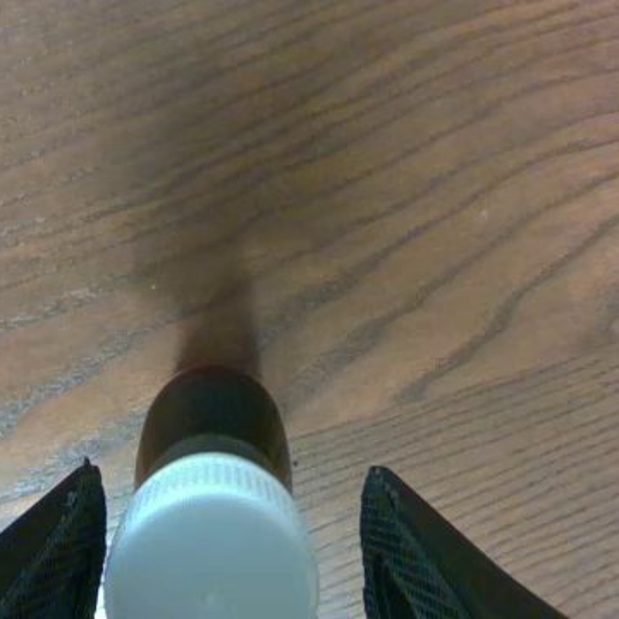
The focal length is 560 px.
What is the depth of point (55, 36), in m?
0.190
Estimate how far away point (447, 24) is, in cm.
19.5
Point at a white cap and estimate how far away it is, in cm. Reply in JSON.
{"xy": [212, 551], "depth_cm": 7.3}
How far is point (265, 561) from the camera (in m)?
0.074
